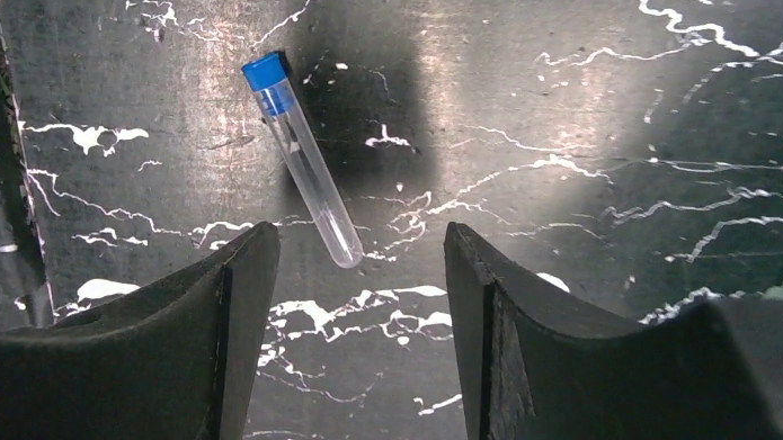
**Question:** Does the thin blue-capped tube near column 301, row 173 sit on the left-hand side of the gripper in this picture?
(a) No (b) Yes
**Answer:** (b) Yes

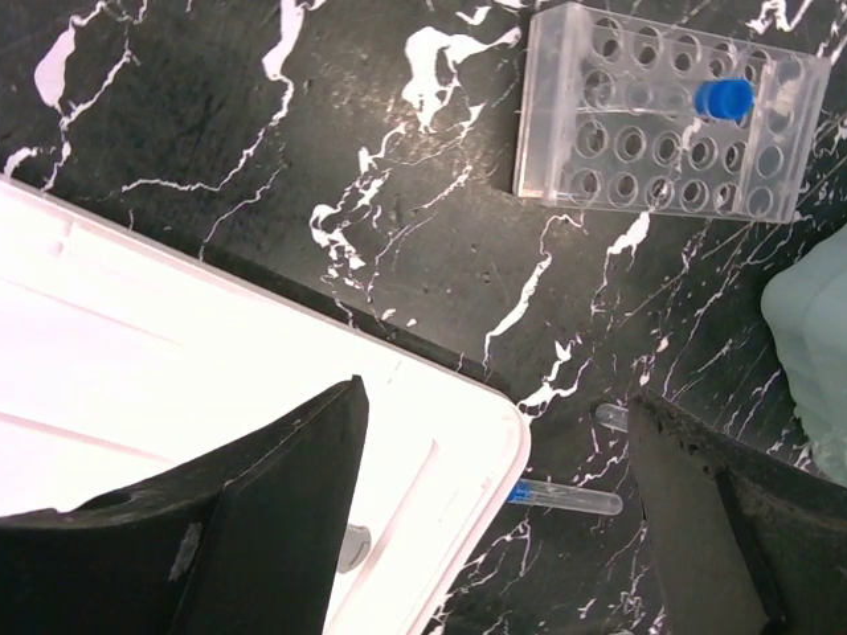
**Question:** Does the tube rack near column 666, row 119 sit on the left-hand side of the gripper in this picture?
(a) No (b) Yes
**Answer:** (a) No

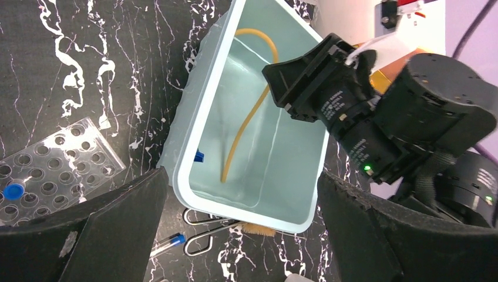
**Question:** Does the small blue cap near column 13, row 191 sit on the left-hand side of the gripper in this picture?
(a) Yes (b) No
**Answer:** (a) Yes

